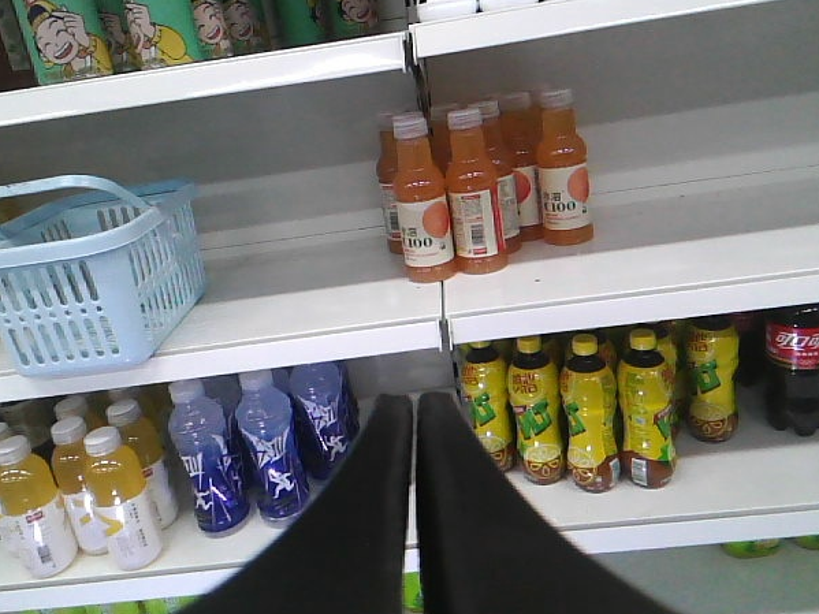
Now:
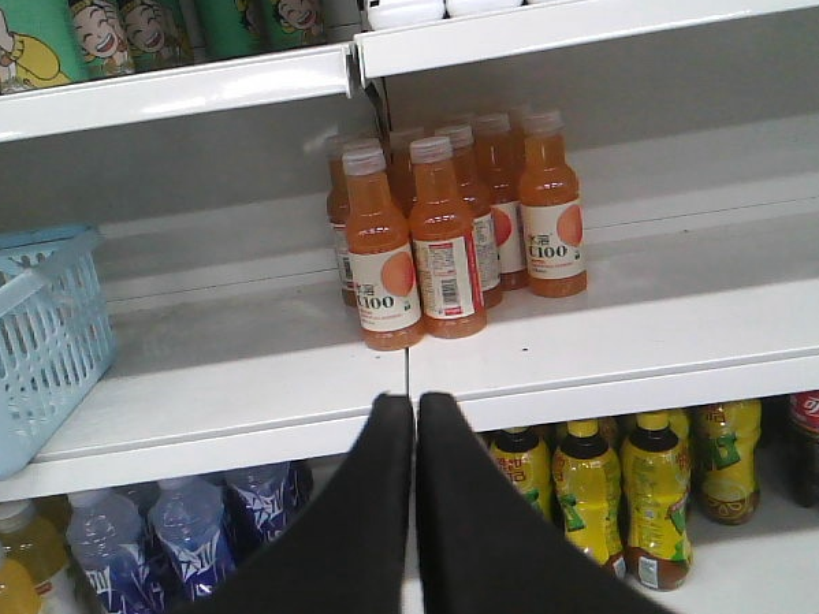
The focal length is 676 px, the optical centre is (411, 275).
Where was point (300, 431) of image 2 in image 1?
[358, 335]
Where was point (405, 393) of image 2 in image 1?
[441, 309]
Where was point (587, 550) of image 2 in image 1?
[588, 449]
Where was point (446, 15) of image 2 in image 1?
[478, 10]
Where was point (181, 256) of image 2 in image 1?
[253, 213]
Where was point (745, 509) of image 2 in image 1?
[725, 428]
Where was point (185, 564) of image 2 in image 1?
[261, 453]
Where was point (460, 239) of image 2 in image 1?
[486, 192]
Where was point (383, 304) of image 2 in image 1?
[423, 244]
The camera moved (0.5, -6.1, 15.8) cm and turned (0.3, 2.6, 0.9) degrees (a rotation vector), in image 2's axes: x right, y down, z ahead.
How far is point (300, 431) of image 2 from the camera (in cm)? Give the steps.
Same point in image 1: (358, 335)
Lens distortion: small
With the camera's turn undone = (358, 335) rotated by (-0.3, -2.6, -0.9) degrees = (328, 340)
Disparity in y = 340 - 431 = -91 px
Pixels from centre = 340 - 275 = 65 px
Depth = (focal length * move down - pixels from centre * move ahead) / disparity = (676 * (-6.1) - 65 * 15.8) / (-91) = (-4123.6 - 1027) / (-91) = -5150.6 / (-91) = 56.6 cm
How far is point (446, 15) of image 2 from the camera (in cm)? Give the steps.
Same point in image 1: (478, 10)
Lens distortion: small
With the camera's turn undone = (478, 10) rotated by (-0.3, -2.6, -0.9) degrees = (443, 14)
Disparity in x = 443 - 446 = -3 px, too small to triangulate
Depth by eye ≈ 56.2 cm
